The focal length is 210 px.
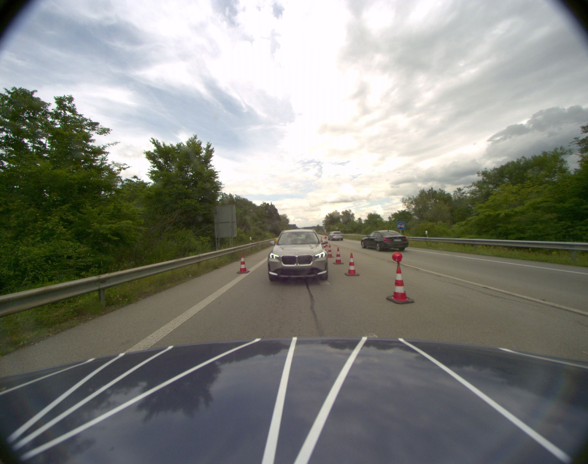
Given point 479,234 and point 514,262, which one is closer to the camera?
point 514,262

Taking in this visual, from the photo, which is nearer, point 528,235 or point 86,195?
point 86,195

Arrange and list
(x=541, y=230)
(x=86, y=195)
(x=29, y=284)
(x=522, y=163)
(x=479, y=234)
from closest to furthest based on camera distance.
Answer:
(x=29, y=284) → (x=86, y=195) → (x=541, y=230) → (x=479, y=234) → (x=522, y=163)

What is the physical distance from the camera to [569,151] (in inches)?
1853

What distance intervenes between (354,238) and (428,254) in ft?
67.9

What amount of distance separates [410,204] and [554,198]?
104 ft

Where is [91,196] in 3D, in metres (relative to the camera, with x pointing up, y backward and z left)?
(1.24, -6.83, 6.76)

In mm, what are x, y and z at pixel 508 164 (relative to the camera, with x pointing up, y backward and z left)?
(19643, -58468, -60371)

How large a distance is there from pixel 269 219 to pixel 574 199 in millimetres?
43264

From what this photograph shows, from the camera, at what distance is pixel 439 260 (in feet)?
34.1

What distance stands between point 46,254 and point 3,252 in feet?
5.39

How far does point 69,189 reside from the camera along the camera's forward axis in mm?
6272

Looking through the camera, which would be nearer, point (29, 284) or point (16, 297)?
point (16, 297)

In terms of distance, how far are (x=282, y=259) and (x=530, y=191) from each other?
19.8m

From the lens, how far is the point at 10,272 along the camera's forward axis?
4383 mm

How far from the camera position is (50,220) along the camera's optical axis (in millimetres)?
6090

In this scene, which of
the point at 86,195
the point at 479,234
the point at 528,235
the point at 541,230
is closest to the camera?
the point at 86,195

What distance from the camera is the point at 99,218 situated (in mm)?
6448

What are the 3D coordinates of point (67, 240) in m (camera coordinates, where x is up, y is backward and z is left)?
(-0.18, -5.95, 6.57)

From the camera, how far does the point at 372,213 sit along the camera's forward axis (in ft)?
217

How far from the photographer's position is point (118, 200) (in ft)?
30.9

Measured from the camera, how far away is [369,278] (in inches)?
277

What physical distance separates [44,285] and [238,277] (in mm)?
4864
